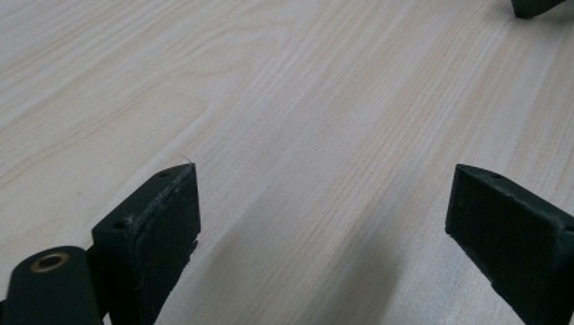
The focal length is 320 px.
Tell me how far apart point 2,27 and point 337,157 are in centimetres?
18.4

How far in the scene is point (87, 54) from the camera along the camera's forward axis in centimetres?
16.0

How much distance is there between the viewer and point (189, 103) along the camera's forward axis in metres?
0.148

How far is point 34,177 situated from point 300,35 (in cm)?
13.7

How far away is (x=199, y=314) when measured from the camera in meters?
0.109

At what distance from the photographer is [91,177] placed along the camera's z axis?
0.427 feet

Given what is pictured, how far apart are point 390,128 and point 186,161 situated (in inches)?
3.59

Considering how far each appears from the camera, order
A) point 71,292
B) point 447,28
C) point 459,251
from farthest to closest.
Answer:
point 447,28 > point 459,251 > point 71,292

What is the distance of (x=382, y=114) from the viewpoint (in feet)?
0.483

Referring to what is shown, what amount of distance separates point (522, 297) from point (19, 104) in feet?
0.646

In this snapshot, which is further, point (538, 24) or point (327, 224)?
point (538, 24)

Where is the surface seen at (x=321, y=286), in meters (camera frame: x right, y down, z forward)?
(0.012, 0.044, 0.113)

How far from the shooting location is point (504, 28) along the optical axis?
0.177 m

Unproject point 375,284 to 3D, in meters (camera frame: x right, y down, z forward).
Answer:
(0.032, 0.044, 0.114)

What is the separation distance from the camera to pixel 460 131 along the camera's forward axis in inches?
5.70

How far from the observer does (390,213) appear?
126 millimetres

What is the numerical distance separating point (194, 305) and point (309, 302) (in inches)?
1.58

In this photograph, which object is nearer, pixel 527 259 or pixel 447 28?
pixel 527 259

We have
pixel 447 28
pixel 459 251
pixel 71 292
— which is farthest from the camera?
pixel 447 28

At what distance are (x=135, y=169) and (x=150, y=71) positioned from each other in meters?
0.053

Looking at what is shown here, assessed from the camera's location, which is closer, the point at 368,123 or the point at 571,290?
the point at 571,290

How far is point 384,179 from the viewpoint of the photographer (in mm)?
133

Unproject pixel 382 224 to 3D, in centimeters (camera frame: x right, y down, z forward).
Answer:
(3.8, 2.4, 12.4)
